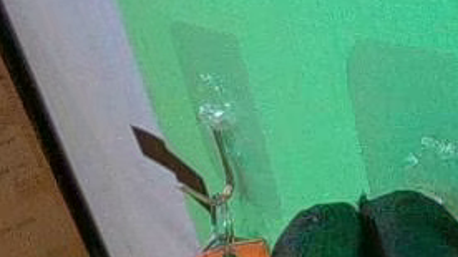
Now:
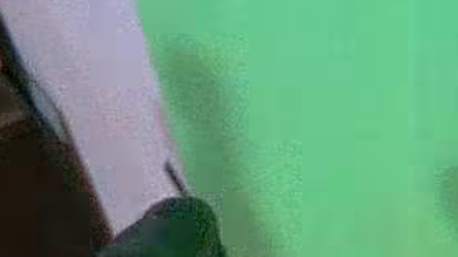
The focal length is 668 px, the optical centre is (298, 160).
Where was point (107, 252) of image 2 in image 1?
on the gripper
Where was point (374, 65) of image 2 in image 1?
out of view
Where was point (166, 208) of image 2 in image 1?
on the gripper
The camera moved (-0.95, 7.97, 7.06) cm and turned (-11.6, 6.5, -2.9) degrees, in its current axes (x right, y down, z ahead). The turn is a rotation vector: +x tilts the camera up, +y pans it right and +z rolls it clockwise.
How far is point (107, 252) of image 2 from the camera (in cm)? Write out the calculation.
In image 1: it moves with the camera, so can't triangulate
Estimated depth ≈ 8.0 cm
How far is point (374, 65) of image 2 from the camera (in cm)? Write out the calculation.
In image 1: out of view, so can't triangulate
Estimated depth ≈ 14.3 cm
